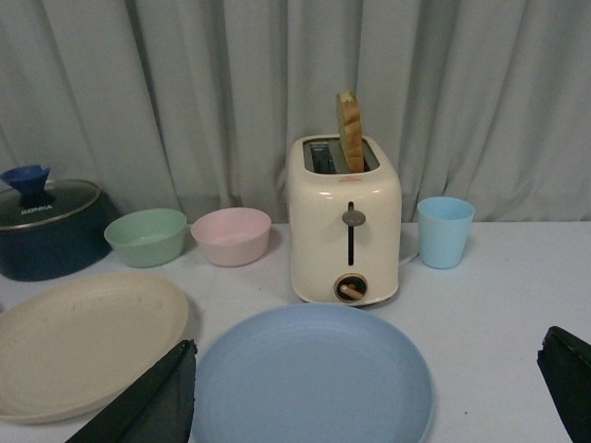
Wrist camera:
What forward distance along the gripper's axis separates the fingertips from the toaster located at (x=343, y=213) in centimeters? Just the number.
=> 33.6
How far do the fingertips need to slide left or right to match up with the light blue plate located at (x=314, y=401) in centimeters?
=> 1.1 left
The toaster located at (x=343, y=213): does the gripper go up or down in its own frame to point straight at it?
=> down
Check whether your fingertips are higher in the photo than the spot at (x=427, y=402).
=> yes
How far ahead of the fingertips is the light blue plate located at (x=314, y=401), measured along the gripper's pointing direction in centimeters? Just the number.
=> 19.8
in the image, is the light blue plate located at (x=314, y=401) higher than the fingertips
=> no
